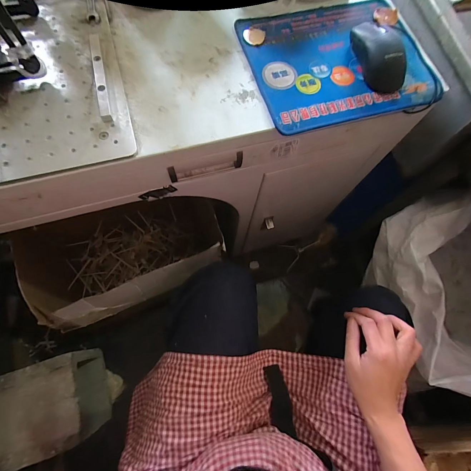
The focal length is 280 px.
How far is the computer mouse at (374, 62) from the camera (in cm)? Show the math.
Edges: (366, 22), (393, 93)
Real span: about 10.8 cm
Span in pixels = sqrt((393 - 366)^2 + (93 - 22)^2) = 76 px
Depth = focal length * real span / span in pixels = 280 * 10.8 / 76 = 39.8 cm
